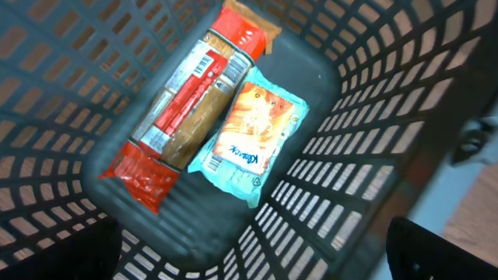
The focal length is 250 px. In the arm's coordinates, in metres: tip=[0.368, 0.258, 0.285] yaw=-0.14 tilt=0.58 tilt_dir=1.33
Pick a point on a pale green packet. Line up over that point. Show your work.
Pale green packet: at (237, 182)
Spot straight below the gripper: (237, 193)
Error right in the image ≈ -0.001 m
Error up in the image ≈ 0.011 m
Image right, in the arm's axes = (cos(yaw), sin(yaw)) = (cos(-0.14), sin(-0.14)) = (0.990, -0.140)
Image up, in the arm's axes = (-sin(yaw), cos(yaw)) = (0.140, 0.990)
Move = error right · image right + error up · image up = -0.001 · (0.990, -0.140) + 0.011 · (0.140, 0.990) = (0.001, 0.011) m
Target = tip + move = (0.368, 0.258) + (0.001, 0.011) = (0.369, 0.269) m
Length of the move = √(0.001² + 0.011²) = 0.011 m
Already lined up (within 0.02 m)? 0.011 < 0.02, so yes
